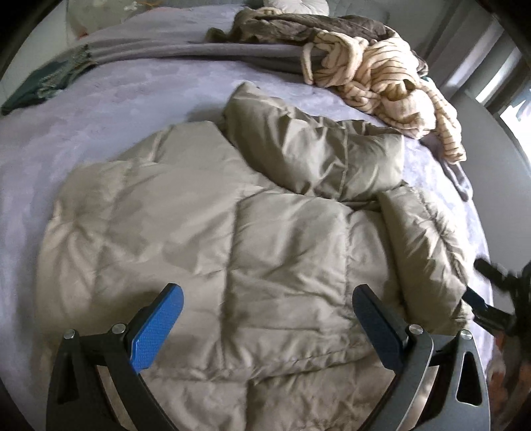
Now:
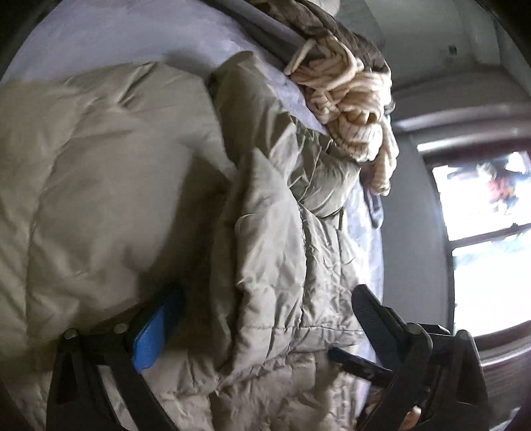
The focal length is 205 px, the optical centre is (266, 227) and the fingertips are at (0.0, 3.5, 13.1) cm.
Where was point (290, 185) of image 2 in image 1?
[324, 175]
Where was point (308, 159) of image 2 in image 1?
[337, 145]
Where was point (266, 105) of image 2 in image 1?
[264, 116]
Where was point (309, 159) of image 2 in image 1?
[337, 145]
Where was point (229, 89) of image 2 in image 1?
[234, 118]
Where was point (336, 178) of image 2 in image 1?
[375, 153]
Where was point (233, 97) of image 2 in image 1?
[239, 122]
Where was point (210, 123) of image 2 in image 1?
[225, 149]
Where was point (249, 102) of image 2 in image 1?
[250, 120]
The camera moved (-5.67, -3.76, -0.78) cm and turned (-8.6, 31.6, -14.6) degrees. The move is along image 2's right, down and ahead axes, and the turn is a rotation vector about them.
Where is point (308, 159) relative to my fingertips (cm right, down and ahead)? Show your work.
In image 1: (337, 145)
Lens distortion: too large to triangulate
Depth by eye ≈ 20.6 cm
Right of the camera ≈ 4.4 cm
Down from the camera ≈ -7.2 cm
From the fingertips = (right, down, depth) - fingertips = (4.4, -7.2, 20.6) - (0.0, 3.5, 13.1) = (4.4, -10.7, 7.5) cm
Would closing now pinch that exact spot? no
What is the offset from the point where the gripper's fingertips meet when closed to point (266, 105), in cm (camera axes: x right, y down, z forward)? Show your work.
In image 1: (264, 116)
Lens distortion: large, but it has little effect on this depth
Corrected for the turn = (264, 116) rotated by (8.6, -31.6, 14.6) degrees = (175, 40)
Disparity in x = 175 - 266 = -91 px
Pixels from centre = 175 - 266 = -91 px
Depth = (focal length × move right - pixels from centre × move ahead) / disparity = (205 × (-5.67) - (-91) × (-0.78)) / (-91) = (-1162.35 - 70.98) / (-91) = -1233.33 / (-91) = 13.6 cm
Right of the camera ≈ -0.1 cm
Down from the camera ≈ -9.3 cm
From the fingertips = (right, down, depth) - fingertips = (-0.1, -9.3, 13.6) - (0.0, 3.5, 13.1) = (-0.1, -12.8, 0.5) cm
Would closing now pinch that exact spot? no
